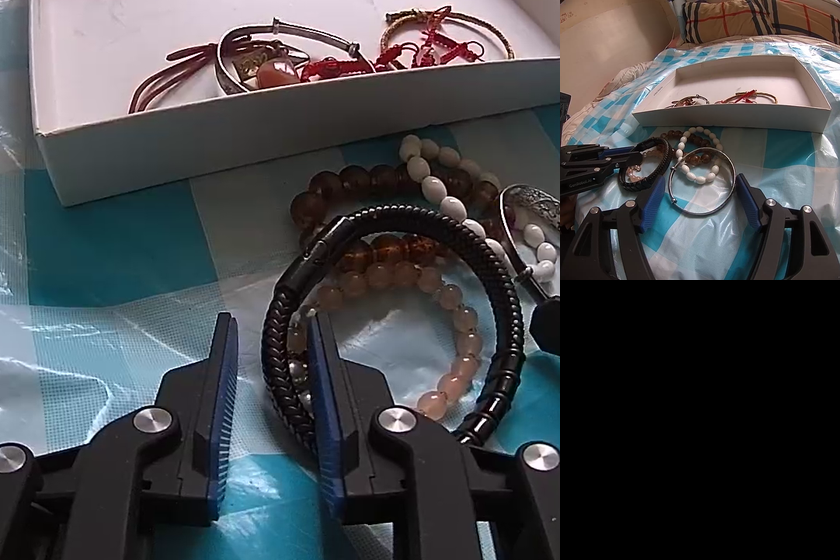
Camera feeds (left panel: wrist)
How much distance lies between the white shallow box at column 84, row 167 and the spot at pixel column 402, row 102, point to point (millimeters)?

About 111mm apart.

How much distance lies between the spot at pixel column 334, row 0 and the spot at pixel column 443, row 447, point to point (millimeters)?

About 221mm apart.

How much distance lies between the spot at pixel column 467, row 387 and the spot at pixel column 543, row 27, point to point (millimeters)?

About 249mm apart.

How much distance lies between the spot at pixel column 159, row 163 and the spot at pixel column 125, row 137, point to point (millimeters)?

About 18mm apart.

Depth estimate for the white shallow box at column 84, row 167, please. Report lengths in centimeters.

Approximately 13cm.

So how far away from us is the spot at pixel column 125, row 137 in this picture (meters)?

The depth is 0.12m.

